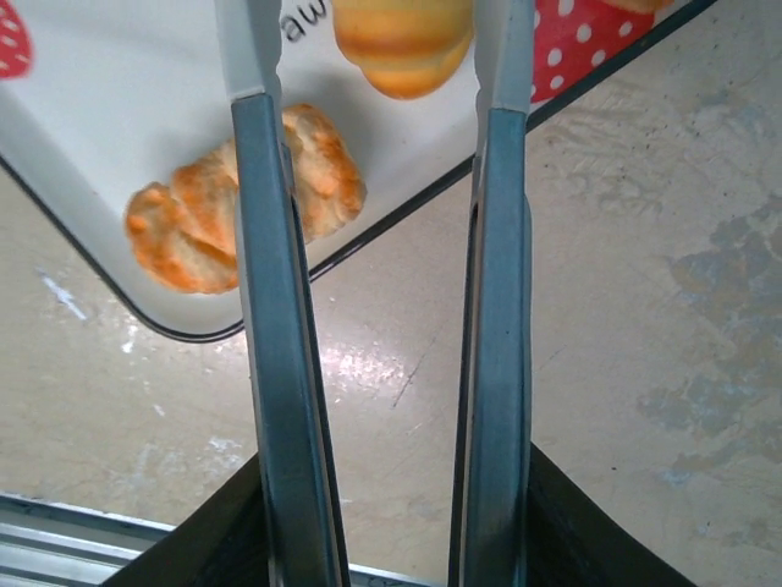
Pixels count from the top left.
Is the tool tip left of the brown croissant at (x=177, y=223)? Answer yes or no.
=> no
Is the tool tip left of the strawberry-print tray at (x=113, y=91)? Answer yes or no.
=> no
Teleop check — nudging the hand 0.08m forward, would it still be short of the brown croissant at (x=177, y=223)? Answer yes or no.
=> yes
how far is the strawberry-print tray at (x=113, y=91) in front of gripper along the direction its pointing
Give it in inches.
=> about 7.3in
